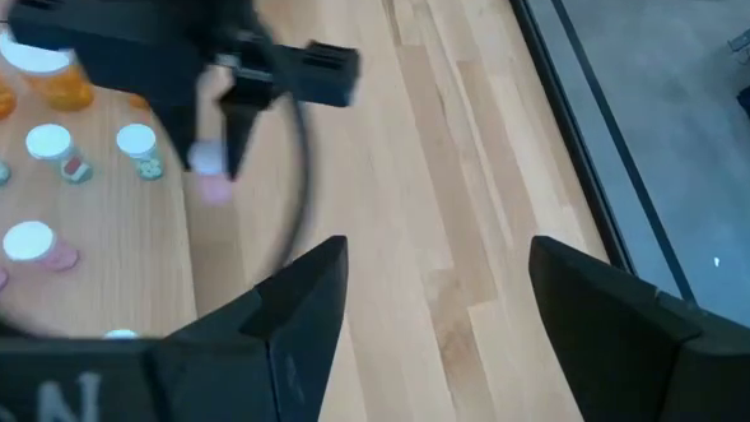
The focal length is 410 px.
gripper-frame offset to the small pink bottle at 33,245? left by 25.7cm, then down by 7.6cm, then forward by 14.9cm
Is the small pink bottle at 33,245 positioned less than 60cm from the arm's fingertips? yes
